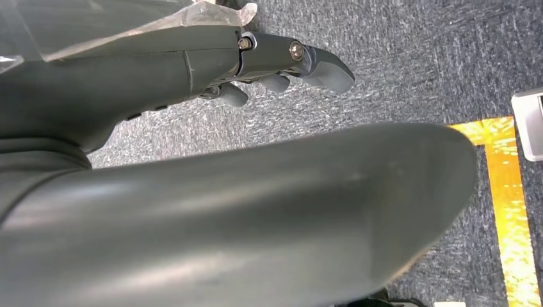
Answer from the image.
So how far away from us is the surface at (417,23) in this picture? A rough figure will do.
about 27 inches
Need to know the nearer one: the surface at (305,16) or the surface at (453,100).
the surface at (453,100)
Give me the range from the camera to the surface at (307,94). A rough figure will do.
about 34 inches
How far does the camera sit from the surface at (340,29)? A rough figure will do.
about 31 inches
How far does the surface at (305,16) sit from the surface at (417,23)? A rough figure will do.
about 13 inches
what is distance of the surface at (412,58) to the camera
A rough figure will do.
about 27 inches
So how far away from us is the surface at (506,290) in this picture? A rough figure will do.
about 24 inches
